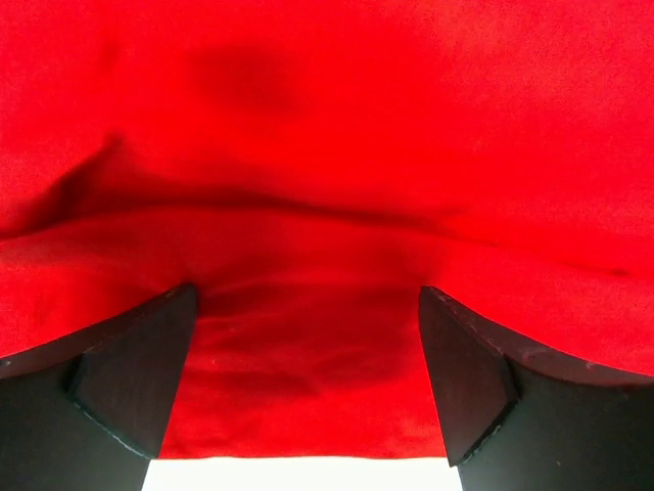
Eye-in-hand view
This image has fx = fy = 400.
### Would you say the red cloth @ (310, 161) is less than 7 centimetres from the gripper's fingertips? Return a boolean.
True

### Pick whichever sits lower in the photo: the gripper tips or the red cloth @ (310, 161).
The gripper tips

